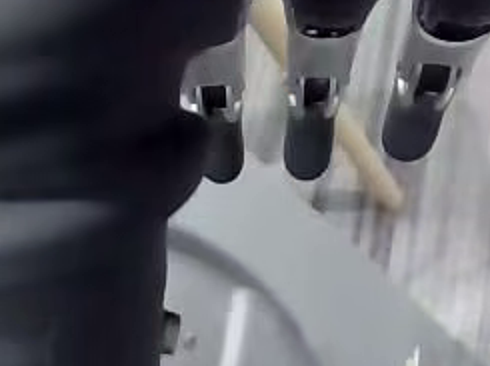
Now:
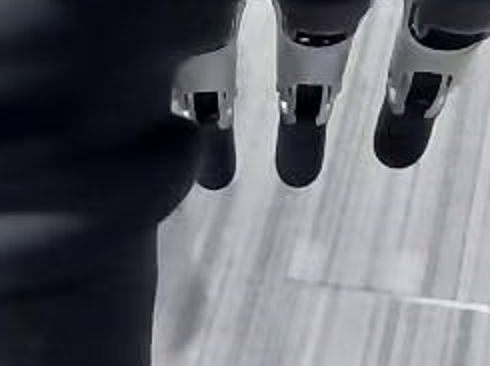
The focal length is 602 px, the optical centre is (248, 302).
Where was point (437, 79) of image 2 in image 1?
on the gripper
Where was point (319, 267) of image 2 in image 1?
out of view
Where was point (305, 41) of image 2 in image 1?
on the gripper
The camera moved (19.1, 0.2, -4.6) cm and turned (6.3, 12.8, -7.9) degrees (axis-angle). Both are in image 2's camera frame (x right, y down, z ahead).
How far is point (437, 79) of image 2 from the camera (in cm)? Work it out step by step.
Match in image 1: it moves with the camera, so can't triangulate
Depth by eye ≈ 13.2 cm
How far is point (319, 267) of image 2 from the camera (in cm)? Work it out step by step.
Match in image 1: out of view, so can't triangulate
Depth by eye ≈ 67.1 cm
